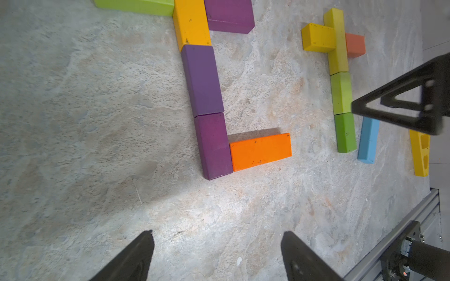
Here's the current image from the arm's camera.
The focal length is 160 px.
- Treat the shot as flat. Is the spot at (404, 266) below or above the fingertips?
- below
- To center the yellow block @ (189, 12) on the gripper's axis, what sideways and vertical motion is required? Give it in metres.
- 0.026 metres left, then 0.125 metres up
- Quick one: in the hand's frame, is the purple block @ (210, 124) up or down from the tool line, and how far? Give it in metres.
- 0.039 metres up
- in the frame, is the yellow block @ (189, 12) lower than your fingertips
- no
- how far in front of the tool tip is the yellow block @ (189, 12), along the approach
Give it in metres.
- 0.113 metres
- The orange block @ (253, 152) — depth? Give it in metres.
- 0.171 metres
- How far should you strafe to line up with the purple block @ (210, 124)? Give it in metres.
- 0.009 metres left
